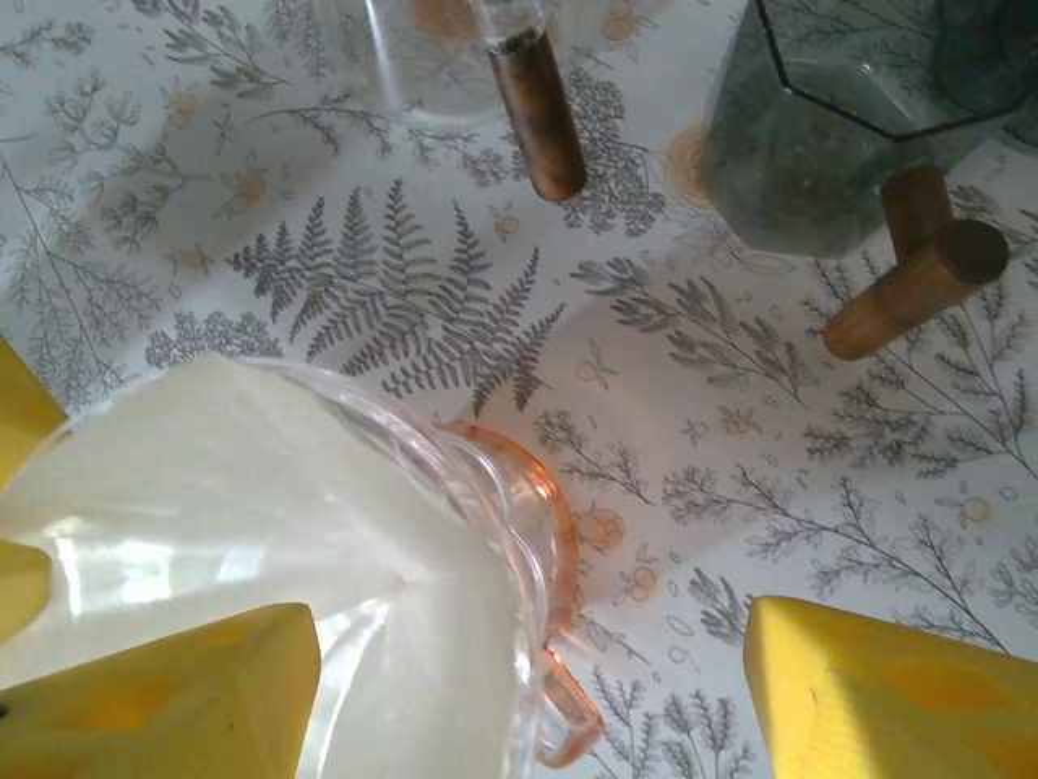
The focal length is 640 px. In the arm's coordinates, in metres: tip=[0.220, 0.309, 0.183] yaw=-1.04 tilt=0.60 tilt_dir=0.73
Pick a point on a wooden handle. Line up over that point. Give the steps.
Wooden handle: at (964, 258)
Spot straight below the gripper: (581, 535)
Gap right in the picture: about 0.107 m
Gap up in the picture: about 0.078 m
Picture right, in the arm's axes = (cos(yaw), sin(yaw)) = (cos(-1.04), sin(-1.04)) = (0.506, -0.862)
Picture up, in the arm's axes = (-sin(yaw), cos(yaw)) = (0.862, 0.506)
Move = gap right * picture right + gap up * picture up = 0.107 * (0.506, -0.862) + 0.078 * (0.862, 0.506) = (0.121, -0.053) m
Goal = tip + move = (0.220, 0.309) + (0.121, -0.053) = (0.341, 0.256) m
Distance to move = sqrt(0.121^2 + (-0.053)^2) = 0.132 m
Lined up to begin with (within 0.02 m)? 0.132 >= 0.02, so no
